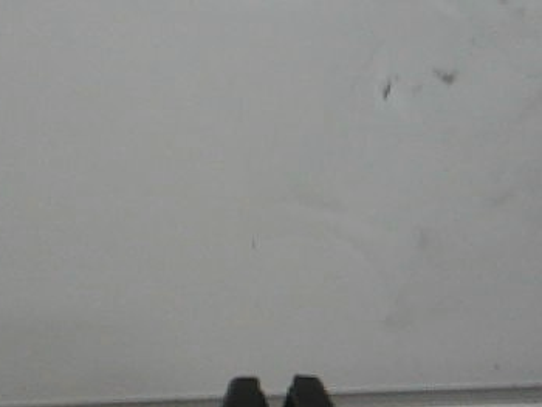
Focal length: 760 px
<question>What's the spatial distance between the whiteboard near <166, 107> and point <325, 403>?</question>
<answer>About 0.139 m, straight-line.</answer>
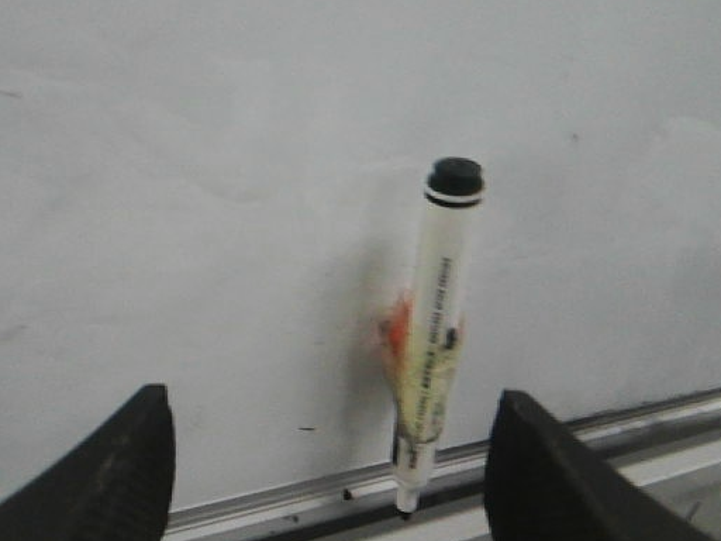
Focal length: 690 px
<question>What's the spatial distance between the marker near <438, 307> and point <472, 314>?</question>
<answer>About 0.068 m, straight-line.</answer>
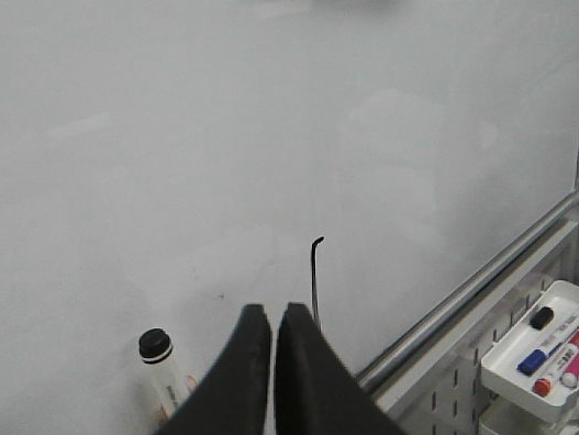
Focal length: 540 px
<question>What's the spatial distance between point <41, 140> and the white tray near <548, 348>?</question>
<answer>About 0.567 m, straight-line.</answer>
